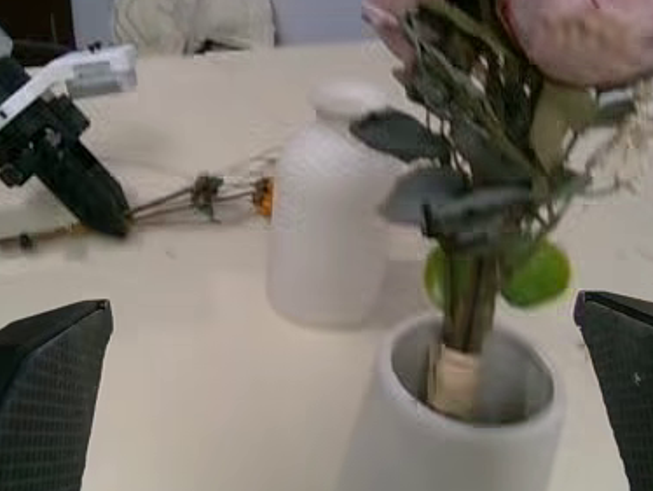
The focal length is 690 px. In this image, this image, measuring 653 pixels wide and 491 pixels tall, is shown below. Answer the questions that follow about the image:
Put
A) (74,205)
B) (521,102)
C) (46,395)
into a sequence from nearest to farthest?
(46,395)
(521,102)
(74,205)

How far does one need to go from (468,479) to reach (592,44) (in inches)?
4.69

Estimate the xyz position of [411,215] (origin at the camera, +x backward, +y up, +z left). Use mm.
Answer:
(-182, 8, -22)

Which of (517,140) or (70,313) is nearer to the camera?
(70,313)

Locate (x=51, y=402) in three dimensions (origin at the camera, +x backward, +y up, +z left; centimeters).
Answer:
(-7.5, -1.8, 3.1)

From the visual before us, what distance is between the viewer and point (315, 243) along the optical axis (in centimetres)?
39.4

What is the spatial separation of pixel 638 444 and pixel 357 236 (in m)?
0.304

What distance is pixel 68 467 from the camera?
81 mm

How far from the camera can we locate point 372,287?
16.34 inches

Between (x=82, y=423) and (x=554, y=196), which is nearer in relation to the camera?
(x=82, y=423)

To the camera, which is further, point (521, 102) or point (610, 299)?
point (521, 102)

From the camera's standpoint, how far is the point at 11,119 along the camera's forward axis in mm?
428

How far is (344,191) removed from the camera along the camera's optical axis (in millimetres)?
377

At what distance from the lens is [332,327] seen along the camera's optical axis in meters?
0.423

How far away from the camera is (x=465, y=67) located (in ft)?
0.584

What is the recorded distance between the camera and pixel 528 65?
0.170 meters

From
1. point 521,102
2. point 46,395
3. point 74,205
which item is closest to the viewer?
point 46,395

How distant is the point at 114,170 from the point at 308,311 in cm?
24.0

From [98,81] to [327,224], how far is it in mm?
194

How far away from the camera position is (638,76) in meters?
0.163

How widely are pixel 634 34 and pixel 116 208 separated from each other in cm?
37.9

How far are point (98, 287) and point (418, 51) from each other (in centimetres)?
31.9

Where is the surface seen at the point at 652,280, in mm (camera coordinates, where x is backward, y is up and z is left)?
(-511, -26, -237)
